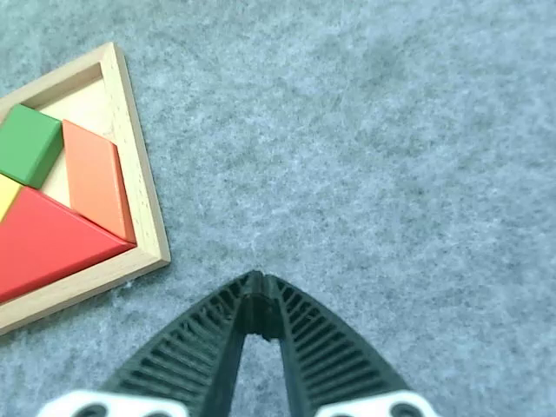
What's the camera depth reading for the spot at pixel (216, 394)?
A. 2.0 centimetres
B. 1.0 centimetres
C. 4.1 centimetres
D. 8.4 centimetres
D
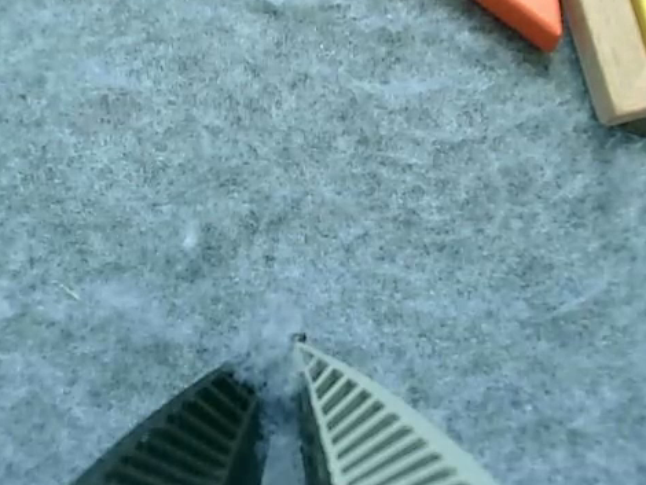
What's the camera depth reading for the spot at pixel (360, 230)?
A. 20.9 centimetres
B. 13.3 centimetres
B
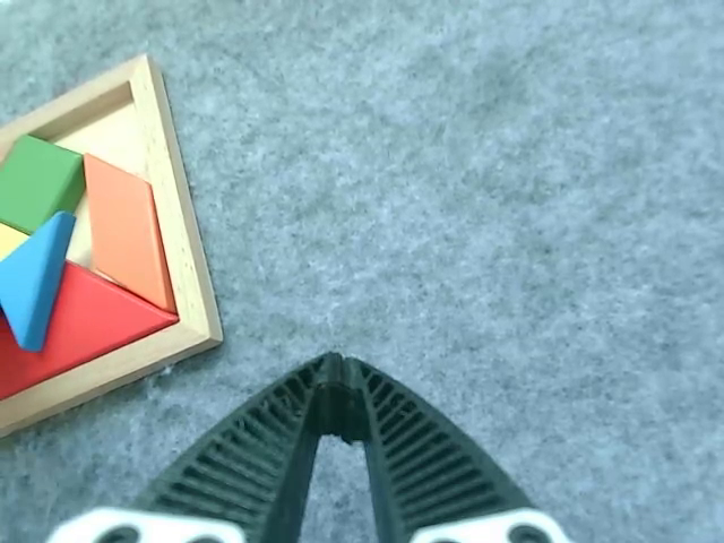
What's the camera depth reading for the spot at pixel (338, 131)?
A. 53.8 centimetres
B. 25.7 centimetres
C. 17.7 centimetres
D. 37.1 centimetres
C
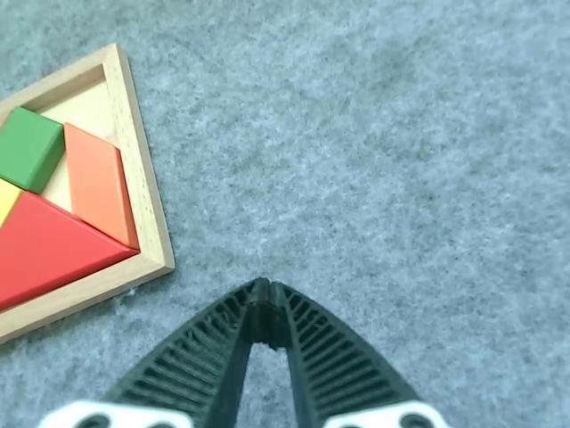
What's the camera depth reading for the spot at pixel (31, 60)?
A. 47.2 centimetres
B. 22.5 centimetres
B
